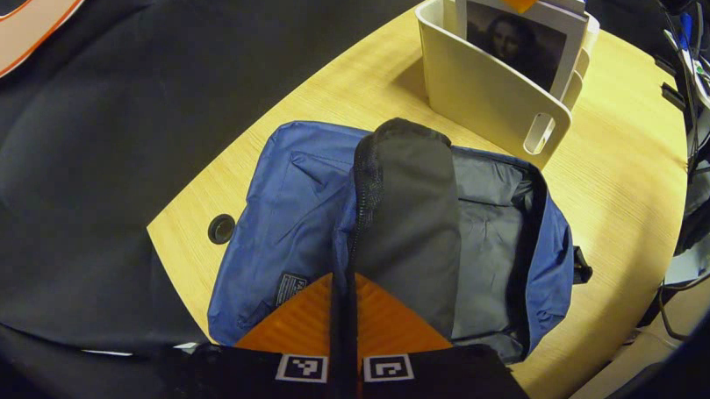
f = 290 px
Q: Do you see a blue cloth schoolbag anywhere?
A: yes
